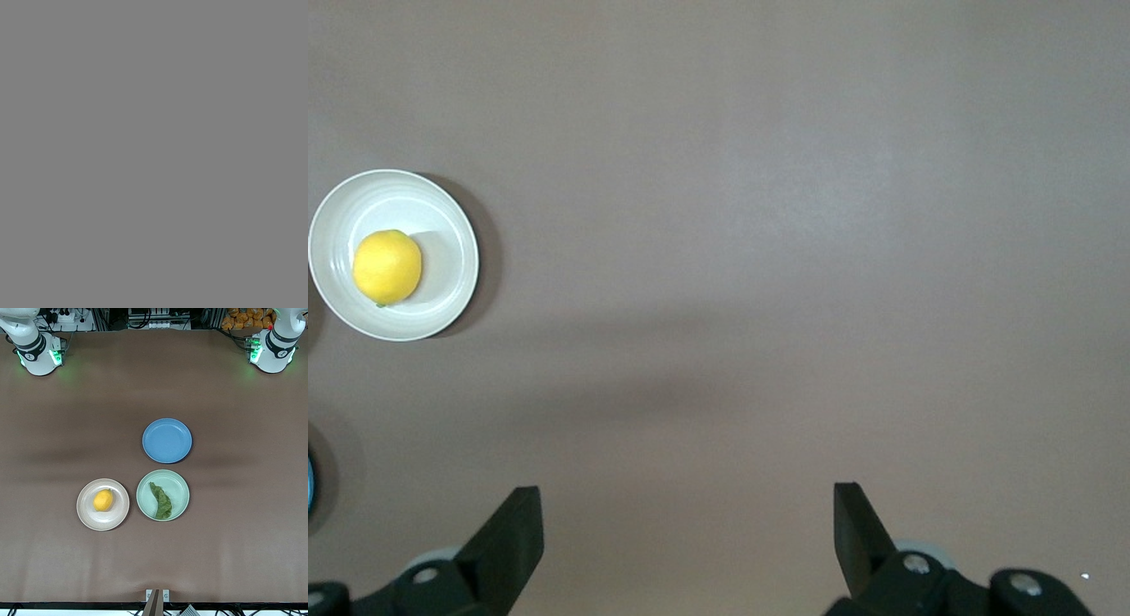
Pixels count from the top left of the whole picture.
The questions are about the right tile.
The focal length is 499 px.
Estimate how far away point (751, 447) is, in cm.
61.3
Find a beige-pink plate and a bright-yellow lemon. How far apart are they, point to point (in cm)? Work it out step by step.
Beige-pink plate: pixel (445, 237), depth ~ 58.1 cm
Bright-yellow lemon: pixel (387, 268), depth ~ 53.4 cm
Difference across the image ~ 5.5 cm
Depth difference = 58.1 - 53.4 = 4.7 cm
Distance = sqrt(difference across the image**2 + depth difference**2) = sqrt(5.5**2 + 4.7**2) = 7.2 cm
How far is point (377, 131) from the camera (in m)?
0.574
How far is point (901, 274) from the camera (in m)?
0.582
